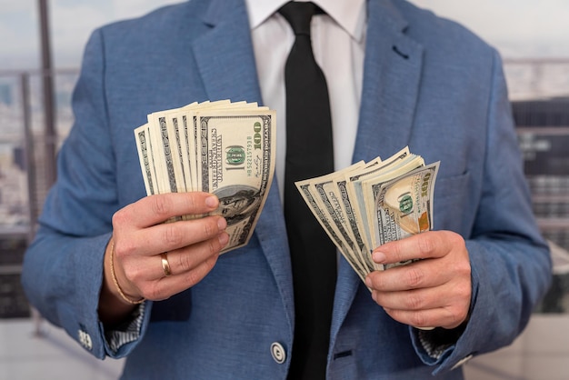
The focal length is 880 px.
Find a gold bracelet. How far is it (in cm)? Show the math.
Location: (116, 281)
Endpoints: (111, 240), (131, 304)
Apparent size = √((131 - 111)² + (304 - 240)²) = 67 px
Real size ≈ 7.5 cm
Depth = focal length × real size / apparent size = 880 × 7.5 / 67 = 98.5 cm
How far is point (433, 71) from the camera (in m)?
1.141
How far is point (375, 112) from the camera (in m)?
1.058
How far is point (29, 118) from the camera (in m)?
1.458
